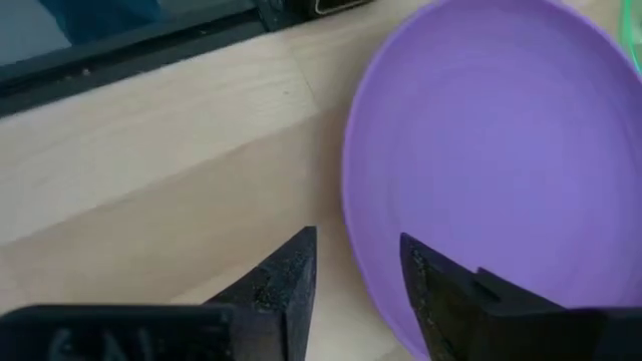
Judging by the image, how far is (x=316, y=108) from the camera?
0.156 m

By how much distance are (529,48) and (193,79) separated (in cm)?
17.8

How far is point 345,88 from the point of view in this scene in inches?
6.36

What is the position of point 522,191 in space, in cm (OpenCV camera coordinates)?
(11.3, 0.5, 18.1)

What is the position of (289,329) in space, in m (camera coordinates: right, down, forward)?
(-0.006, 0.030, 0.066)

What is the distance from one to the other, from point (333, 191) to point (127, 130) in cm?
9.2

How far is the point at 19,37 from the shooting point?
0.412ft

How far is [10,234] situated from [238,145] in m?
0.090

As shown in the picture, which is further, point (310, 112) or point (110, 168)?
point (310, 112)

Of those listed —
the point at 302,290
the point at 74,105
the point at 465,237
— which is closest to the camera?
the point at 302,290

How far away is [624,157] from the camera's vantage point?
18.4cm

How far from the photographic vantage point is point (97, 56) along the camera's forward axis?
0.134 m

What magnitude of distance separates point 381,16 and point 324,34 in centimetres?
3.5

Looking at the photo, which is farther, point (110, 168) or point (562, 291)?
point (562, 291)

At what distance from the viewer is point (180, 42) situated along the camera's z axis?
143 mm

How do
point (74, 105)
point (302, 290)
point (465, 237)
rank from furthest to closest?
point (465, 237) → point (74, 105) → point (302, 290)

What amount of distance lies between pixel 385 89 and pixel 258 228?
3.38 inches

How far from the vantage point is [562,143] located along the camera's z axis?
0.193 meters

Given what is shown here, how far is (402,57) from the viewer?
151 mm

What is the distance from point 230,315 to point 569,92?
227mm

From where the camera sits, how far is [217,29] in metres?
0.148

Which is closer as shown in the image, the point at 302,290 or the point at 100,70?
the point at 302,290

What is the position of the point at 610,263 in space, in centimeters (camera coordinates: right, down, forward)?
(15.9, 4.5, 17.7)
